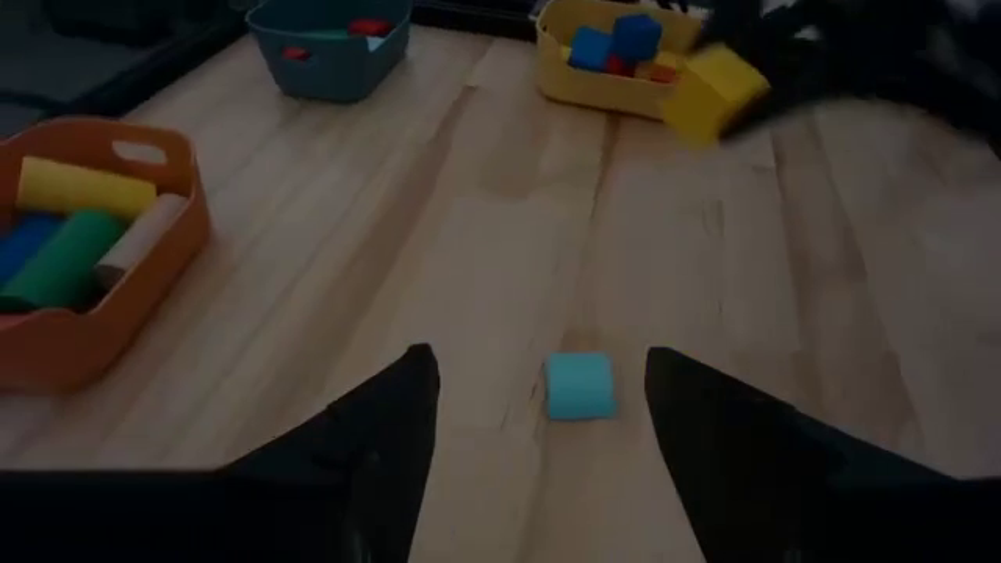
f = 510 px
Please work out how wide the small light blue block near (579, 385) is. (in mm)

Around 33 millimeters

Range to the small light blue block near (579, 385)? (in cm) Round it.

Around 24 centimeters

